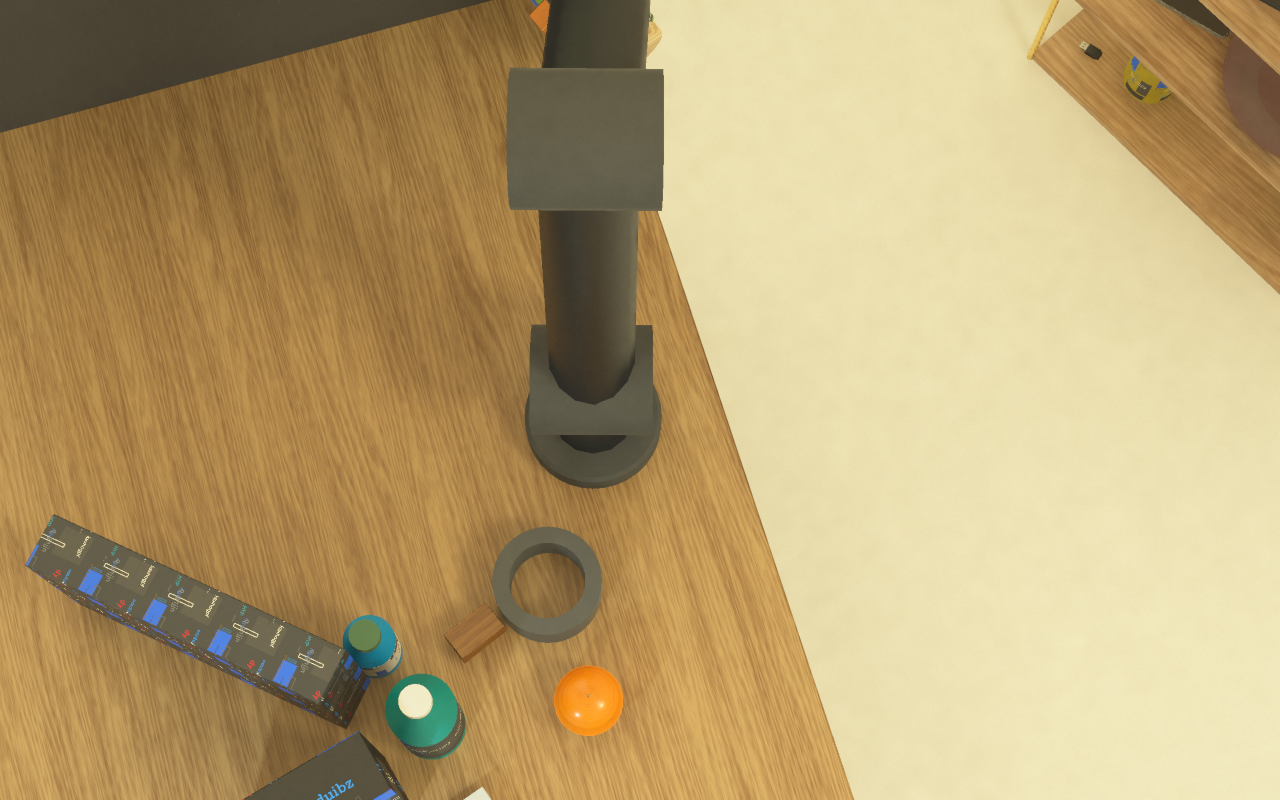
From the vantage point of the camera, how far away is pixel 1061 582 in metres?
2.845

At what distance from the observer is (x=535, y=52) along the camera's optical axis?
2.162 metres

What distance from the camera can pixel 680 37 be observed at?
3088 mm

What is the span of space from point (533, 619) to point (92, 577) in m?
0.423

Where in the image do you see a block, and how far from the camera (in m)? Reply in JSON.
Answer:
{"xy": [475, 632], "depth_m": 1.946}

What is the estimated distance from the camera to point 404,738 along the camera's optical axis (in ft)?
5.961

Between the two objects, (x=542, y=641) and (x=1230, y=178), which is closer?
(x=542, y=641)

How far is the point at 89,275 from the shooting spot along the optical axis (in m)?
2.081

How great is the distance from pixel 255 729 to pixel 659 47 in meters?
1.496

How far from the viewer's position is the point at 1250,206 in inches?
118.21

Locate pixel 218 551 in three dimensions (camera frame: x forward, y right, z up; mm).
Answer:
(1997, -429, -154)

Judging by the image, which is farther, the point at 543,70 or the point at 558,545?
the point at 558,545

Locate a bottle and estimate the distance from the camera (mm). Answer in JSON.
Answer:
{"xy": [373, 645], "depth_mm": 1863}

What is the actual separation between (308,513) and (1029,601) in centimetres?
123.7

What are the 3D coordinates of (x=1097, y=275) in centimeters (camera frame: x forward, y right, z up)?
(298.2, 69.6, 18.9)

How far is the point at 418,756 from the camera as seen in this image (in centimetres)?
193.4

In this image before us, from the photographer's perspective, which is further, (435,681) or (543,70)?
(435,681)

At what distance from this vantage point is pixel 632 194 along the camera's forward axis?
146.8cm

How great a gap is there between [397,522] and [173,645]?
254 millimetres
